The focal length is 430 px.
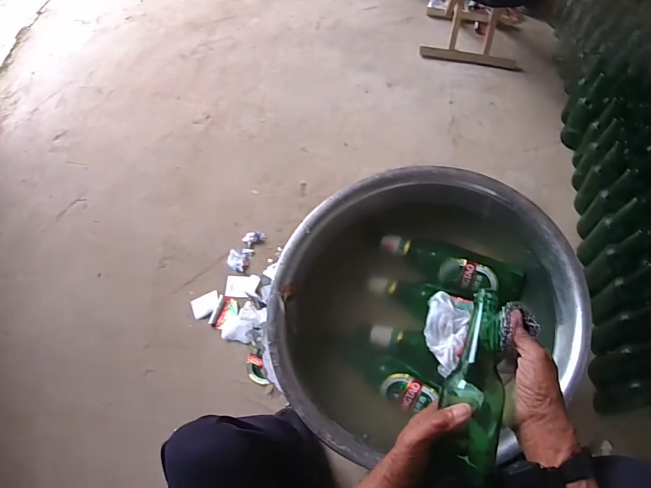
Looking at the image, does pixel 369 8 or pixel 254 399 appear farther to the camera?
pixel 369 8

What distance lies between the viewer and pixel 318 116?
1.16 m

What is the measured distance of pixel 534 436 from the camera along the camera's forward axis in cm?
36.5

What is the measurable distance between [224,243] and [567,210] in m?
0.85

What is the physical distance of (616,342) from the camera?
0.75 meters

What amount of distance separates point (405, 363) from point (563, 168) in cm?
76.1

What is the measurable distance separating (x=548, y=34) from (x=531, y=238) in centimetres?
105.5

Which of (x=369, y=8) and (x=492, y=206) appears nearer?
(x=492, y=206)

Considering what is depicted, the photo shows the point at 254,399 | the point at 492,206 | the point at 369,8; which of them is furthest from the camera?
the point at 369,8

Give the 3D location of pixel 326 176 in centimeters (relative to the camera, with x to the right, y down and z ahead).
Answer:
(0.0, -16.6, 106.7)

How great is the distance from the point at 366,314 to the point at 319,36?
1016 mm

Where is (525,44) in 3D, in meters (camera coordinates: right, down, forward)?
(0.643, -0.670, 1.211)

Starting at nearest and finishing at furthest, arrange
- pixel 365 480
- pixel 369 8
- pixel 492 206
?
pixel 365 480, pixel 492 206, pixel 369 8

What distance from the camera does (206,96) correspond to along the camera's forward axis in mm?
1223

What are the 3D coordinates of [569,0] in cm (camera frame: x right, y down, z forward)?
(77.1, -81.0, 108.4)

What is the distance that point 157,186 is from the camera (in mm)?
1086

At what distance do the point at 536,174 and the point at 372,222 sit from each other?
0.58 m

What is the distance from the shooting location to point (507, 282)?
632 mm

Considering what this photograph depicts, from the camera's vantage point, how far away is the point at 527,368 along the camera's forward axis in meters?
0.39

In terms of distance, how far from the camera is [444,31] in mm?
1226

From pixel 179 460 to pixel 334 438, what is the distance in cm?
21.9

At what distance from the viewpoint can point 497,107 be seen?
1.10 m
